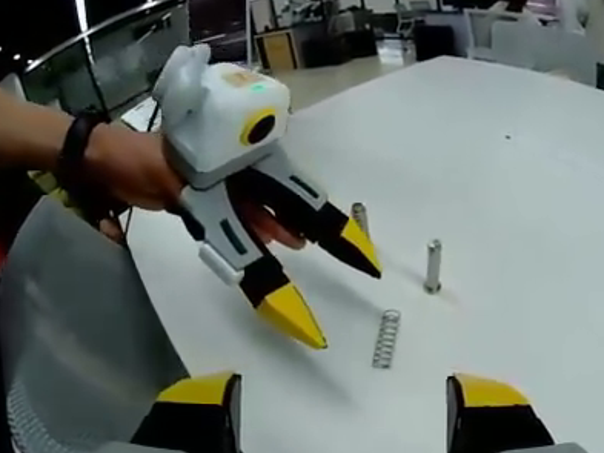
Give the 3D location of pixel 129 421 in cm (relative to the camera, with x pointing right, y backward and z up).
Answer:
(-14.1, -19.7, -15.0)

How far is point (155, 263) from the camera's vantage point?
436mm

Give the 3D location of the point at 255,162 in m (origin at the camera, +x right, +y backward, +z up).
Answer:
(-0.034, -0.233, 0.047)

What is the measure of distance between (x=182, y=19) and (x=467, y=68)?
5.758 meters

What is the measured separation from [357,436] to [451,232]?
24.0cm

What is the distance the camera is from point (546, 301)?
234 millimetres

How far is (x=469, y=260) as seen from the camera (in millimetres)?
301

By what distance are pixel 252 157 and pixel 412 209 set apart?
0.781 feet

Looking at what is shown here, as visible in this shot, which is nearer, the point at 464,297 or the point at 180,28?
the point at 464,297

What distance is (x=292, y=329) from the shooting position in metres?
0.192

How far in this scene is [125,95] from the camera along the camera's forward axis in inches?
193.50

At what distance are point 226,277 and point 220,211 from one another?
1.69 inches

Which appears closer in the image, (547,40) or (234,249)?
(234,249)

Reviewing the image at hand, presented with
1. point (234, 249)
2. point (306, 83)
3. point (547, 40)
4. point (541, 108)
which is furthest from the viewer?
point (306, 83)

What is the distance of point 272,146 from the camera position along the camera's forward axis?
236 millimetres

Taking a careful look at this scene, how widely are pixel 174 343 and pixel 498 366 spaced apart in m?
0.314

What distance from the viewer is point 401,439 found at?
7.48 inches

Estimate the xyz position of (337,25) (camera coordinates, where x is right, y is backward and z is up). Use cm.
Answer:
(48.4, -451.0, 325.4)

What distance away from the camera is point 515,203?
0.346m

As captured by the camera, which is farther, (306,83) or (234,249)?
(306,83)

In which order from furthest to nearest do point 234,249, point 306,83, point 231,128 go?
point 306,83 → point 234,249 → point 231,128

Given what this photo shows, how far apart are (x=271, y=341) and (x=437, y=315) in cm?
15.4

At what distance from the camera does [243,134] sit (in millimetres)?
184
